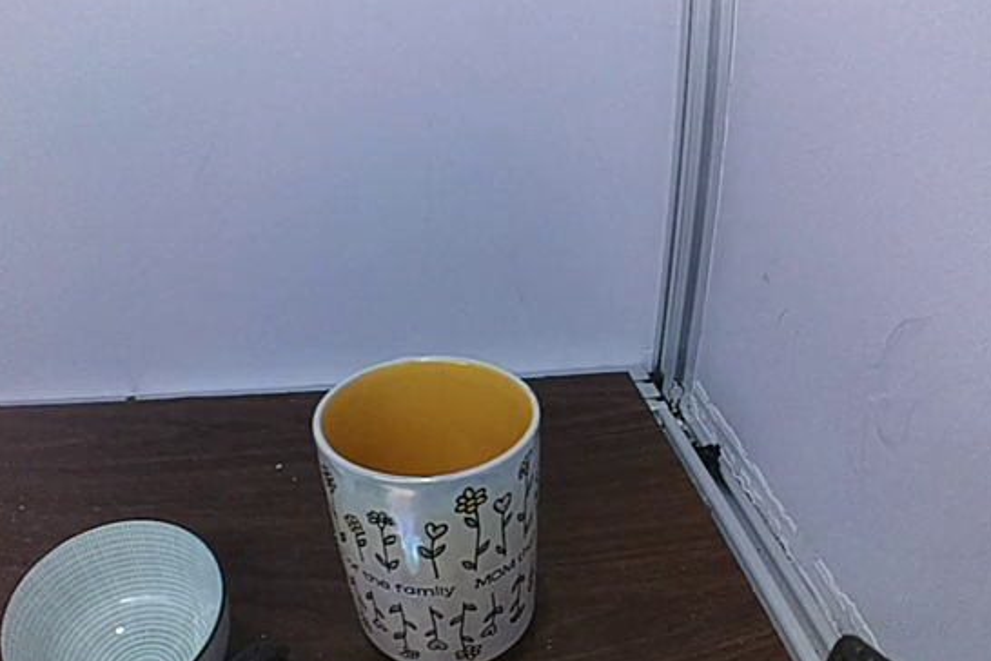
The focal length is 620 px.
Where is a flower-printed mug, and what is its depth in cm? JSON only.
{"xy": [425, 442], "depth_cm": 27.4}
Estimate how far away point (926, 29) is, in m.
0.22
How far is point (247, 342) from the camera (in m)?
0.47
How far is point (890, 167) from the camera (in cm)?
26.9
